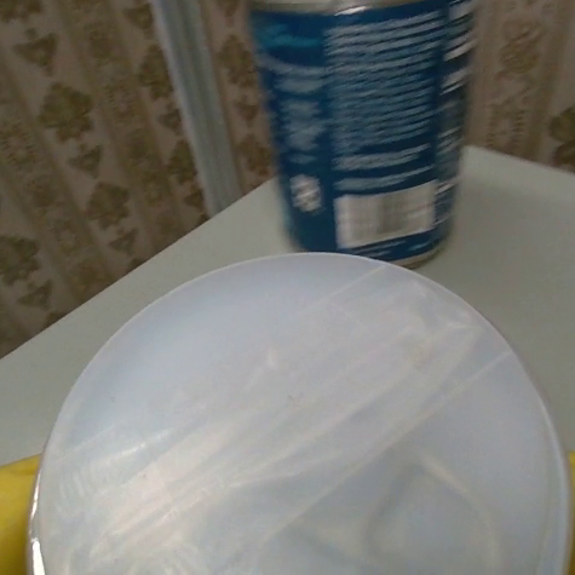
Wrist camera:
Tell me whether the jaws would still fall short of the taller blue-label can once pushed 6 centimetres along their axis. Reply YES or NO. YES.
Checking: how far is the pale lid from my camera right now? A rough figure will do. Looks like 7 centimetres.
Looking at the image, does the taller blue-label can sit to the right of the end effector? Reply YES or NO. YES.
